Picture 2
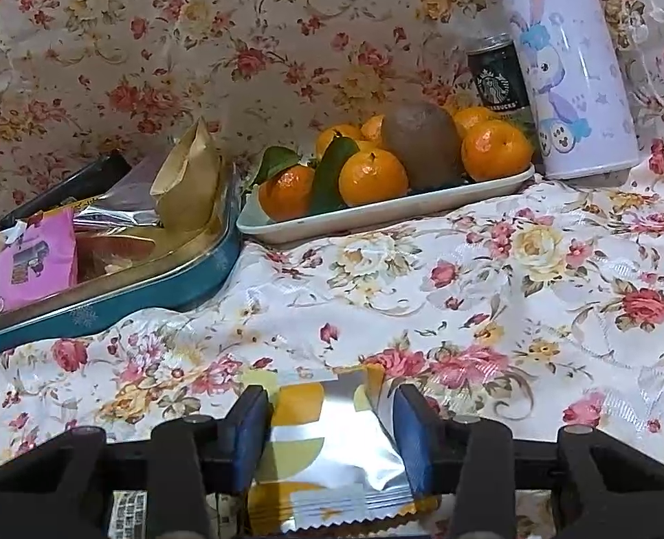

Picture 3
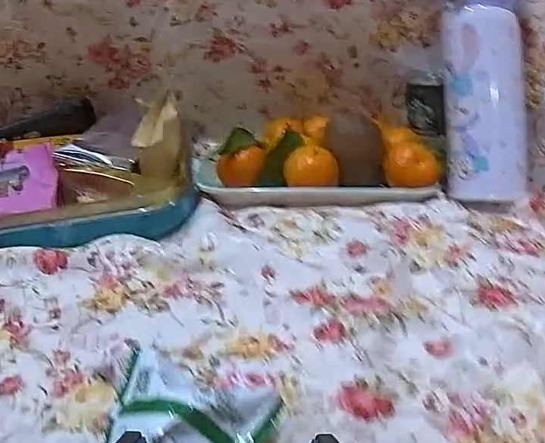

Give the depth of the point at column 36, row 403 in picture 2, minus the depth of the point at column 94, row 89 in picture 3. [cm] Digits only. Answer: -29.0
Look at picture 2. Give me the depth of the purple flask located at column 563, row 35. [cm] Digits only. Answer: 25.5
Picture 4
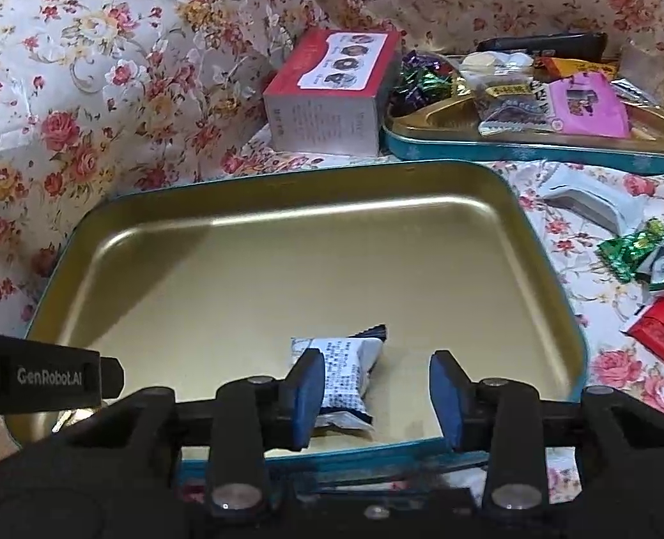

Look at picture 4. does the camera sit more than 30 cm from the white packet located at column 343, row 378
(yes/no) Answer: No
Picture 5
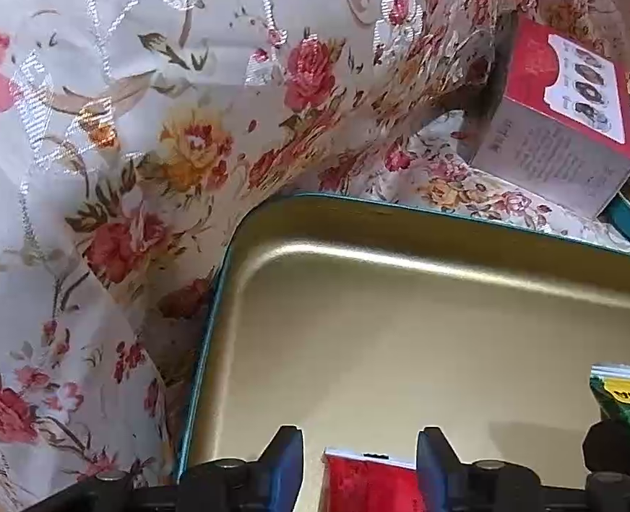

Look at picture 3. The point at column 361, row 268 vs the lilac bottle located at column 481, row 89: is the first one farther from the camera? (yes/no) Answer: No
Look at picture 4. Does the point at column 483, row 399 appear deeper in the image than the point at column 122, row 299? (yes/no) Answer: No
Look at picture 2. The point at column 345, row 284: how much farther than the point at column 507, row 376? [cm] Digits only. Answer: 8.3
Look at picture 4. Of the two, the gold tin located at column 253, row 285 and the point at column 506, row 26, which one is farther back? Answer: point at column 506, row 26
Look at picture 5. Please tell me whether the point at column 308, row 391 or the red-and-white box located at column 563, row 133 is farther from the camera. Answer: red-and-white box located at column 563, row 133
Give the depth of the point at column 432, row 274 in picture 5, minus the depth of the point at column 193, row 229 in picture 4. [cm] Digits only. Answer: -8.1
